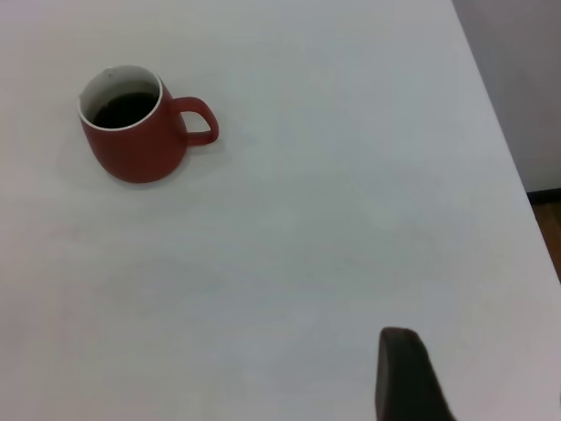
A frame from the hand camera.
Prompt: which one is more distant pixel [484, 123] or pixel [149, 402]
Reply in plain English.
Response: It's pixel [484, 123].

Prompt: is pixel [134, 148] closer than 20cm to the camera
Response: No

Prompt: does pixel [325, 106] sit further than 30cm away from the lens
Response: Yes

Prompt: Distance from camera to pixel [382, 32]: does it exceed 40cm?
Response: Yes

Prompt: Estimate the distance from the camera to pixel [2, 172]. Measure in cm. Reply in plain English.
Response: Close to 56.3cm.

Prompt: What's the as-the-crow-flies distance from pixel [149, 402] to pixel [484, 123] (cm)? Reply in plain English.
Response: About 42.3cm.

Prompt: How far would I have to move to get from pixel [382, 32] to pixel [134, 148] in a straight line (cm)? Reply in plain English.
Response: About 32.6cm, straight-line.

Prompt: Estimate how far from the lens pixel [455, 118] is. Measure in cm. Reply in plain English.
Response: The depth is 58.7cm.

